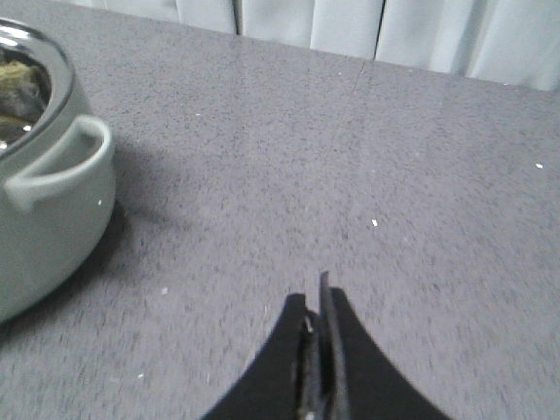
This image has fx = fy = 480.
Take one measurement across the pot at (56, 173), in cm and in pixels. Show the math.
True size ≈ 17.4 cm
Endpoints: (56, 44), (56, 286)
Size in pixels = 286 - 44 = 242 px
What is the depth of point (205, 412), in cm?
30.3
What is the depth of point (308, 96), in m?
0.583
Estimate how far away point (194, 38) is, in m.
0.671
